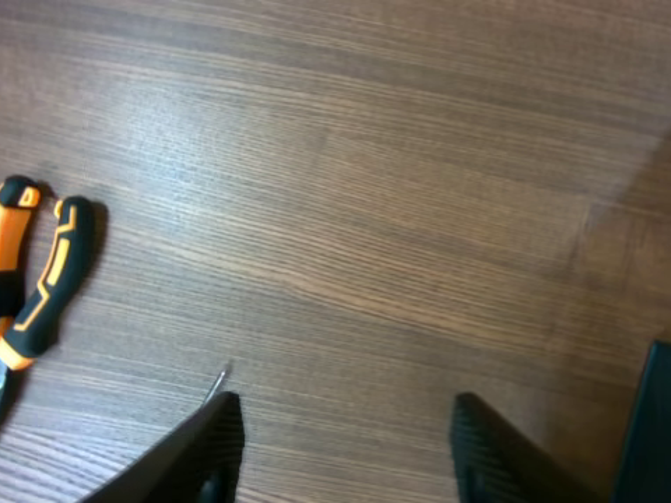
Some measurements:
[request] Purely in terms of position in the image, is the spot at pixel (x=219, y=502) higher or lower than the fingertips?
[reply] lower
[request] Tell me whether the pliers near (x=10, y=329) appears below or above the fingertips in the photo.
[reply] above
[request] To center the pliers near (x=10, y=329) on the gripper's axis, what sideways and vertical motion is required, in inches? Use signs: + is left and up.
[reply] (7.4, -3.0)
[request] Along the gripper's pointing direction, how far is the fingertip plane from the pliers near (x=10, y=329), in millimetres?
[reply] 134
